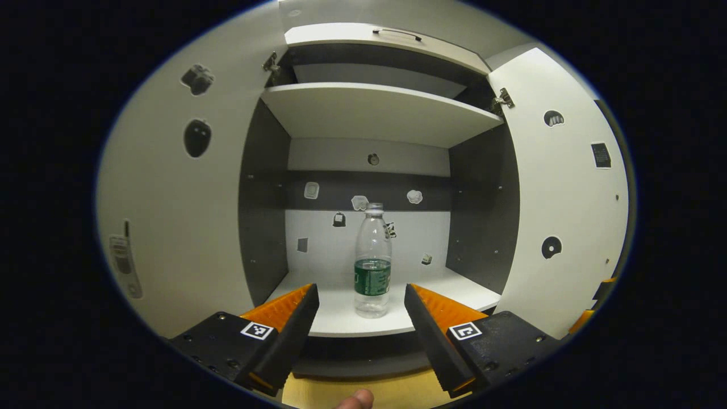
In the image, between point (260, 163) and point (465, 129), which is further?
point (465, 129)

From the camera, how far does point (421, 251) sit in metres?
0.54

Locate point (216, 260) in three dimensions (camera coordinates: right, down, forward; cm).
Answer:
(-16.4, 6.7, 14.6)

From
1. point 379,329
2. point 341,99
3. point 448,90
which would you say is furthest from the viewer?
point 448,90

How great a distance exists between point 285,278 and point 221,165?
15.41 inches

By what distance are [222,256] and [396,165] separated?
490 mm

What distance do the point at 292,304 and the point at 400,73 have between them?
0.57 meters

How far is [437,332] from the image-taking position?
0.236 ft

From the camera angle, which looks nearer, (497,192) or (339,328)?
(339,328)

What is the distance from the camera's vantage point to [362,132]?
1.474ft

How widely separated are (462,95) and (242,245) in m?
0.69

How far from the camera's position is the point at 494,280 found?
30.7 centimetres

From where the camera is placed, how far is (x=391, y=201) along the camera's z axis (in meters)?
0.52

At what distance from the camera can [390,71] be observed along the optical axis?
0.34 meters

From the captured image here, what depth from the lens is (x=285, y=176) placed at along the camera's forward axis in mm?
464

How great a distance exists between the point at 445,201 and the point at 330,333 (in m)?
0.51

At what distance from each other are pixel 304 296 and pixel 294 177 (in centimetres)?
41.6

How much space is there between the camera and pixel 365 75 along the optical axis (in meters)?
0.37

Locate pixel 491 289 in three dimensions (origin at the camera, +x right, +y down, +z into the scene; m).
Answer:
(0.309, 0.225, 0.312)

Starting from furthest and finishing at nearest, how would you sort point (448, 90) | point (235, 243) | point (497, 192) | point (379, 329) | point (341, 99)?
point (448, 90) → point (497, 192) → point (341, 99) → point (379, 329) → point (235, 243)

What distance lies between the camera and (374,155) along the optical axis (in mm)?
508

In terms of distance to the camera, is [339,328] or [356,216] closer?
[339,328]

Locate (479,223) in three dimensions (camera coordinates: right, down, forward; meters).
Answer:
(0.303, 0.047, 0.399)
